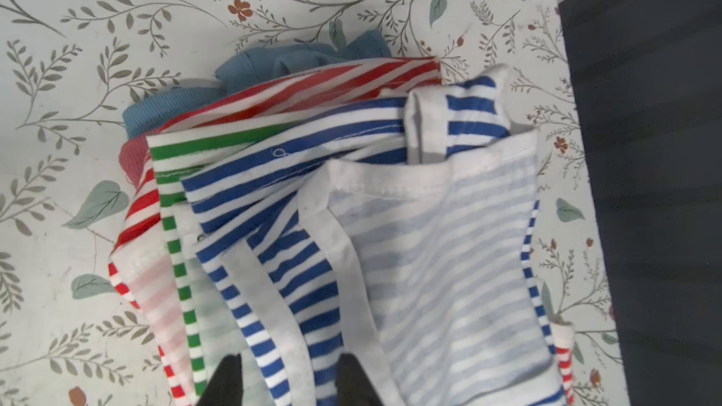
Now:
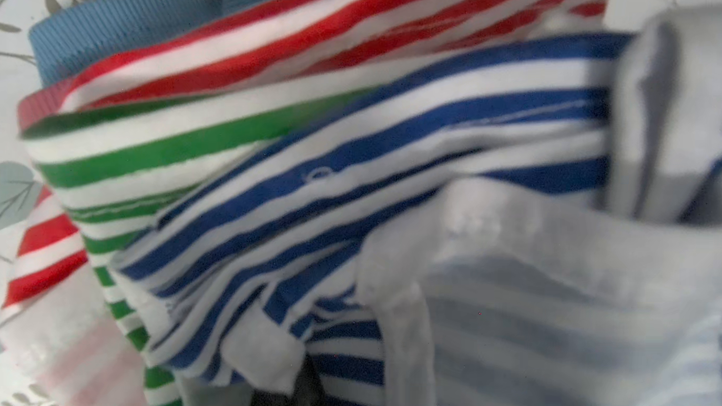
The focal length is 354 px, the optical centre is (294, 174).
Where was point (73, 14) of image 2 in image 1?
[148, 101]
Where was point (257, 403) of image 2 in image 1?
moved
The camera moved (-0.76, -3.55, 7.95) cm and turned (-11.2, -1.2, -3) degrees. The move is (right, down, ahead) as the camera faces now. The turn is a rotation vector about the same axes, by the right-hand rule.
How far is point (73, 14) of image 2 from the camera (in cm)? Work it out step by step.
Same point in image 1: (148, 101)
Lens distortion: small, but non-square pixels can throw off triangulation
Estimated depth ≈ 10.9 cm
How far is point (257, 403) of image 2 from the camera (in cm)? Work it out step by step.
Same point in image 1: it moved, so can't triangulate
Estimated depth ≈ 7.7 cm
